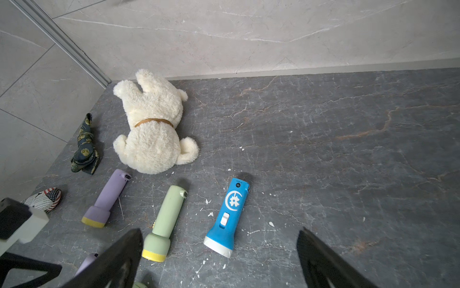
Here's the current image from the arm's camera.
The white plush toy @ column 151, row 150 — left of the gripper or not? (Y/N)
Y
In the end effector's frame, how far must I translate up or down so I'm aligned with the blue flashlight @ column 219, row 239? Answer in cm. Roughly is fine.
down: 14
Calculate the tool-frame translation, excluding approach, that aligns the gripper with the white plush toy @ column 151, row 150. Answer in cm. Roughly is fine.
left: 14, down: 6
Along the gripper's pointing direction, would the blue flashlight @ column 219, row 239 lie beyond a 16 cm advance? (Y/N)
N
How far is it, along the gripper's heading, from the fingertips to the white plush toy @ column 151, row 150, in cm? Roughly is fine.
22
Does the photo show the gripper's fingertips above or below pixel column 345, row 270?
above
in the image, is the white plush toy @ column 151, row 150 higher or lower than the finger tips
higher
